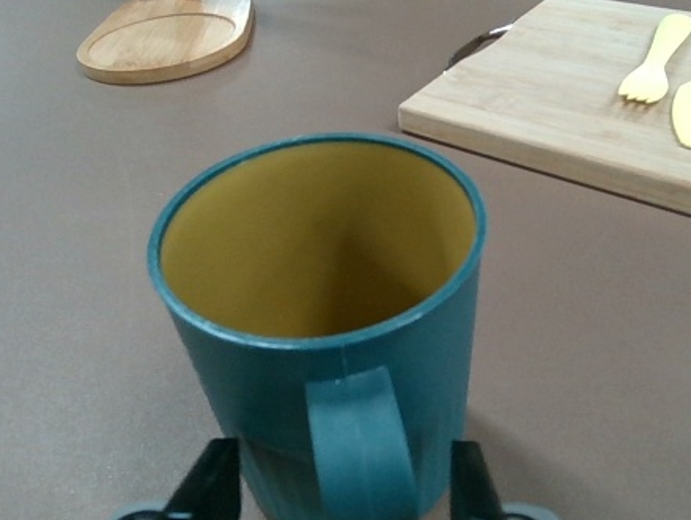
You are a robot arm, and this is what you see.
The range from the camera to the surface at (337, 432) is 11.8 cm.
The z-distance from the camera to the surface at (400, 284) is 19.9 cm.
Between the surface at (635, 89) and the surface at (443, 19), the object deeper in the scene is the surface at (443, 19).
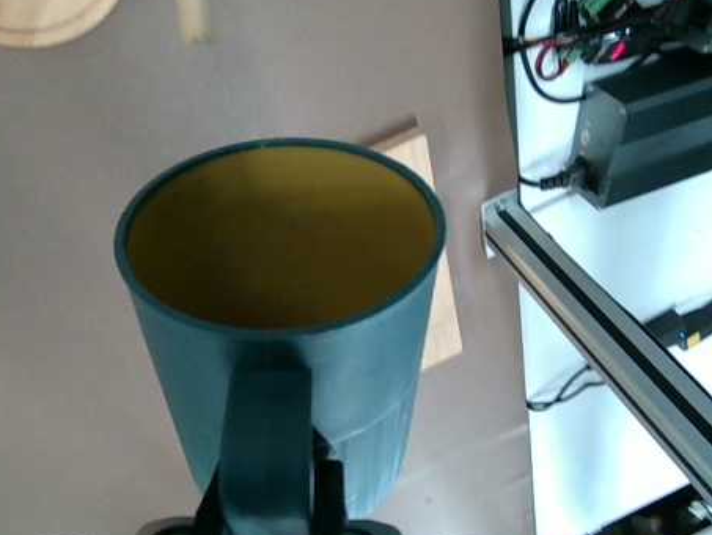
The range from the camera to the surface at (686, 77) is 56.9 cm.
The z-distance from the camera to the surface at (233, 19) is 42.1 cm.
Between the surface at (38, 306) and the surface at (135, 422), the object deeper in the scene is the surface at (135, 422).
